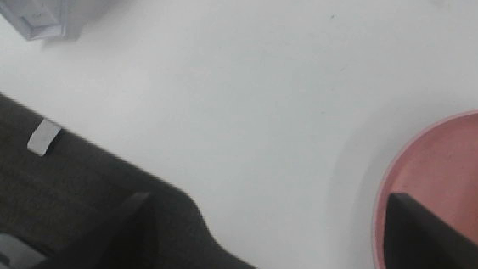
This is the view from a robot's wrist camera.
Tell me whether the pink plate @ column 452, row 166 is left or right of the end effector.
right

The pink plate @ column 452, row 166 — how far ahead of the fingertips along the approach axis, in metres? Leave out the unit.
0.203

